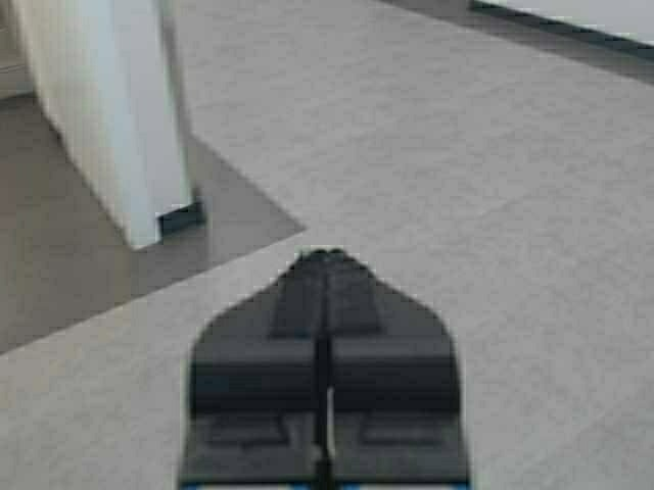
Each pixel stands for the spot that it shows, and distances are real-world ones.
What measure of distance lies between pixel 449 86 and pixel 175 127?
1514mm

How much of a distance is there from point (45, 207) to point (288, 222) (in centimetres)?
88.8

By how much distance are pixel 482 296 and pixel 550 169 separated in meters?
0.783

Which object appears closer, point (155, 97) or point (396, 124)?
point (155, 97)

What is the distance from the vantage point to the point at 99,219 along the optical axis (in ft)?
7.384

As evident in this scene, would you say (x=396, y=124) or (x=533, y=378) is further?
(x=396, y=124)

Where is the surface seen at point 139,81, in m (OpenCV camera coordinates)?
(-0.599, -0.422, 1.868)

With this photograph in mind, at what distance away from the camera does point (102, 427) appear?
4.916 ft

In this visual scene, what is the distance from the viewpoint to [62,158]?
8.675 ft

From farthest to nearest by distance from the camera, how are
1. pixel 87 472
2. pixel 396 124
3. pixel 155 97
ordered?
pixel 396 124, pixel 155 97, pixel 87 472

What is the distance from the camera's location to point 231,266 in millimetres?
1981

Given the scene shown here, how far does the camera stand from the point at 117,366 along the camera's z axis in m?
1.656

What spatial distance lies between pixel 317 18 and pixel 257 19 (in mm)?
384

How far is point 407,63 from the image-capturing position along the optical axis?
335.4cm

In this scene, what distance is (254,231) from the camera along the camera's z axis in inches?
84.16

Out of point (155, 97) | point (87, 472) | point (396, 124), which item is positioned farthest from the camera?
point (396, 124)

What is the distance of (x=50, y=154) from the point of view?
8.827 feet

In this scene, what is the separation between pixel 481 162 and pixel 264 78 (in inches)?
52.70

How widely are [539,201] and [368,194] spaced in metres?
0.573

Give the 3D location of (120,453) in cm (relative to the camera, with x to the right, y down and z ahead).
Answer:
(-50.1, 48.5, 143.3)

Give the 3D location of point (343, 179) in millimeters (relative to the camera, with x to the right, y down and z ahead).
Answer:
(-30, -184, 2391)

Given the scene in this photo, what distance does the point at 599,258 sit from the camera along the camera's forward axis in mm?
1926

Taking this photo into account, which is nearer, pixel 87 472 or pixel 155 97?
pixel 87 472
